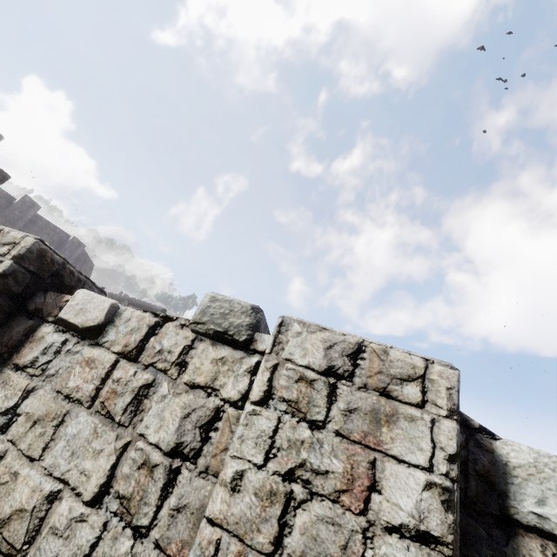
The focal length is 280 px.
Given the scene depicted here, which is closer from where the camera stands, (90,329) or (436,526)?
(436,526)

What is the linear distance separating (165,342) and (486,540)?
2699 mm

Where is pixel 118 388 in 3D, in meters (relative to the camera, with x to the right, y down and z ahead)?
(-1.41, 0.97, 2.46)

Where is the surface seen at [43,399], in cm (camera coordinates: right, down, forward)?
(-211, 108, 249)

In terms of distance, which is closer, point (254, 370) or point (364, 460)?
point (364, 460)

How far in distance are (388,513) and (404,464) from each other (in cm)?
25

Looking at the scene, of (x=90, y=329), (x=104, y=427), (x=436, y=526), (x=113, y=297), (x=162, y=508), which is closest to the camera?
(x=436, y=526)

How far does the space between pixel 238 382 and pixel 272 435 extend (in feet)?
2.24

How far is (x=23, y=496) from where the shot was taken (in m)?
2.08

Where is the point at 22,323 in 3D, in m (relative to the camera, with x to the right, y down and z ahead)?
(-2.76, 0.48, 3.00)

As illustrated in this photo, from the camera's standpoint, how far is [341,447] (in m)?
1.68

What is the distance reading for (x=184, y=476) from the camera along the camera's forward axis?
2027mm

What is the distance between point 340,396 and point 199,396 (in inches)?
47.2

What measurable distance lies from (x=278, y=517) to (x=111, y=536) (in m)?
1.26

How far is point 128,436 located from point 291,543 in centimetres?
149

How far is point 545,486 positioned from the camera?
1.74m

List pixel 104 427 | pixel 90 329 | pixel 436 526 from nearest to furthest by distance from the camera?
pixel 436 526 < pixel 104 427 < pixel 90 329

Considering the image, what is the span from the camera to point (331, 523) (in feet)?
4.89

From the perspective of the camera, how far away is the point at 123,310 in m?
2.93

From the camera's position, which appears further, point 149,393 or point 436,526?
point 149,393

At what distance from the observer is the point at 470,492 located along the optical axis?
1.79 metres

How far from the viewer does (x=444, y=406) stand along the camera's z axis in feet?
5.68

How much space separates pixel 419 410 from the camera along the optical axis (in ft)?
5.70
